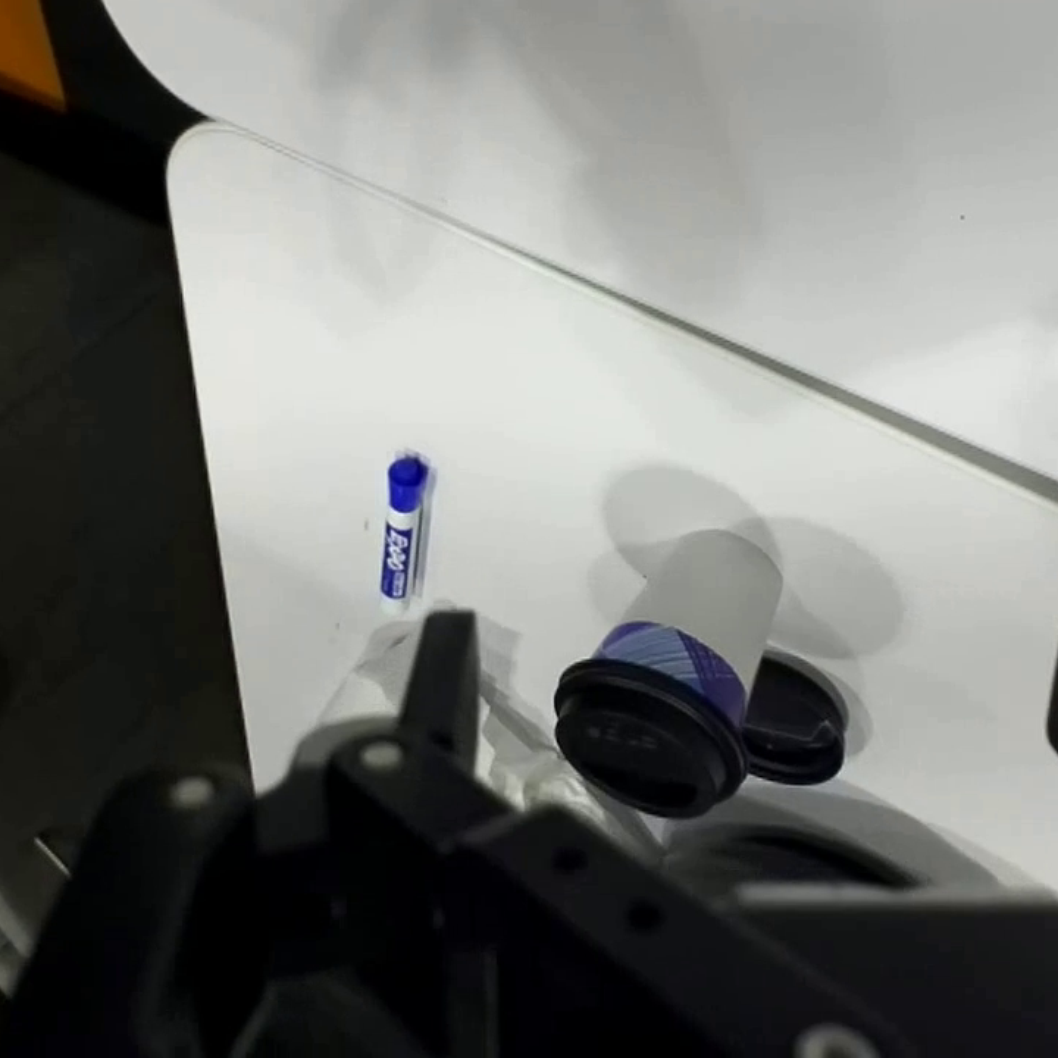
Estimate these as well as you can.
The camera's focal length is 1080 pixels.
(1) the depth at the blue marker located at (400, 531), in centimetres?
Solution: ~54.6 cm.
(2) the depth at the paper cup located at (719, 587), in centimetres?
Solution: ~43.8 cm.
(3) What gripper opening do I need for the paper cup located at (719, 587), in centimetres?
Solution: ~6.2 cm.
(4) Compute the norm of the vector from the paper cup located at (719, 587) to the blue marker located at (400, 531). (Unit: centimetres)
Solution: ~18.3 cm.
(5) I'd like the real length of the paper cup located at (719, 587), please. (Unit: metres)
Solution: ~0.117 m.
